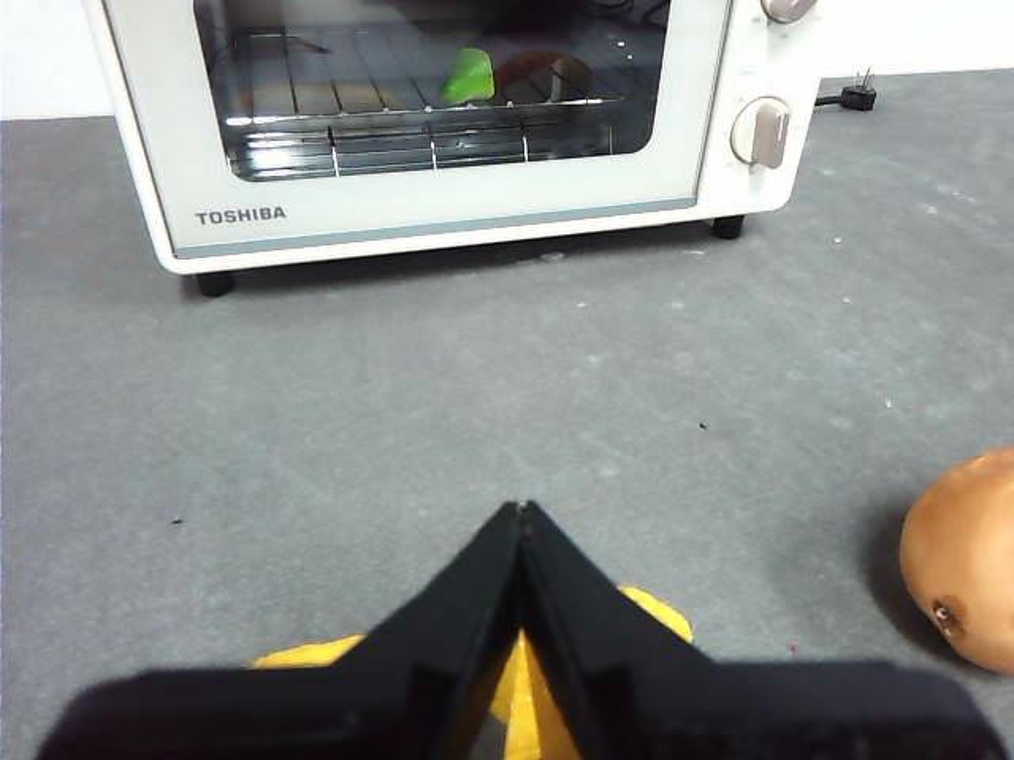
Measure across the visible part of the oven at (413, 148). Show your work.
Real size ≈ 35.8 cm
Opposite edges: (125, 148), (802, 148)
Size in the image = 802 - 125 = 677 px
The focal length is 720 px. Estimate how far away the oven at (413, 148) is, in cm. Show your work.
Distance = focal length · real size / size in the image = 720 · 35.8 / 677 = 38.1 cm
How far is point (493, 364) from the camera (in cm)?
35.7
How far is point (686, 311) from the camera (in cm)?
40.3
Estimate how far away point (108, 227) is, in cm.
46.7
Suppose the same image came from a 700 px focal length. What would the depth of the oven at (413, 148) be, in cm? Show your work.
Distance = focal length · real size / size in the image = 700 · 35.8 / 677 = 37.0 cm
